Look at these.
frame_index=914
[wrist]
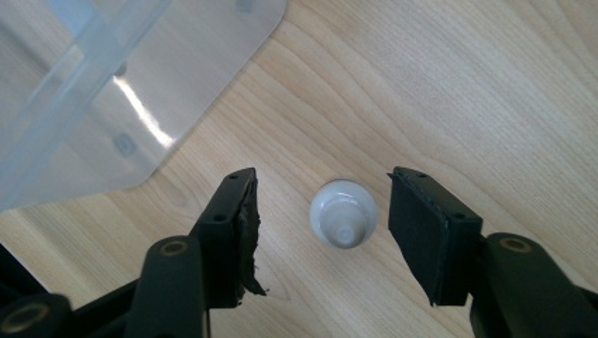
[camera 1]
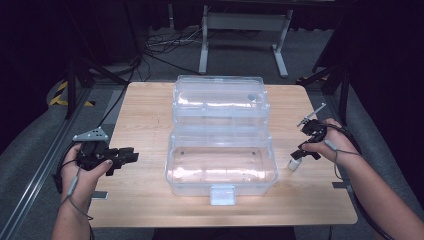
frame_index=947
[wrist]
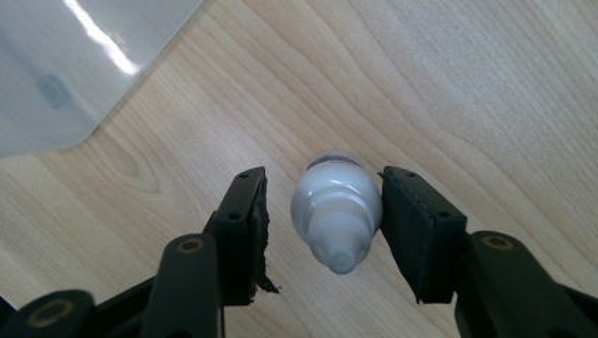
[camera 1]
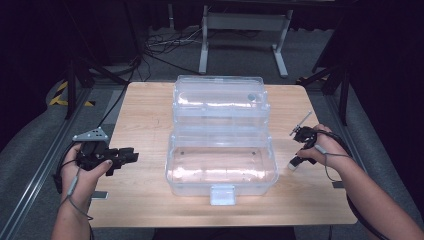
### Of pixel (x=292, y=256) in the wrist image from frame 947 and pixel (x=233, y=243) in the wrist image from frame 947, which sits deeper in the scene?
pixel (x=292, y=256) in the wrist image from frame 947

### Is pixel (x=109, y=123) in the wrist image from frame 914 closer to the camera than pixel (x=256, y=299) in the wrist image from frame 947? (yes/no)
no

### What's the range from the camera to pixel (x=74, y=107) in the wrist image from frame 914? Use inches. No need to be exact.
4

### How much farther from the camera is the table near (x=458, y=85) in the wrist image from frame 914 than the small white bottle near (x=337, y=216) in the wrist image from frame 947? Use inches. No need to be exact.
4

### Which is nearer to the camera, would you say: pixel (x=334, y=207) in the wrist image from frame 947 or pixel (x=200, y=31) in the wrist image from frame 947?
pixel (x=334, y=207) in the wrist image from frame 947

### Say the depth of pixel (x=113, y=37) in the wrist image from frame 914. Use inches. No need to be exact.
4

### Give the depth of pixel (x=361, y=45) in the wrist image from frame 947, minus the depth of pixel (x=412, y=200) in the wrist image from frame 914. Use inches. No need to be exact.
2

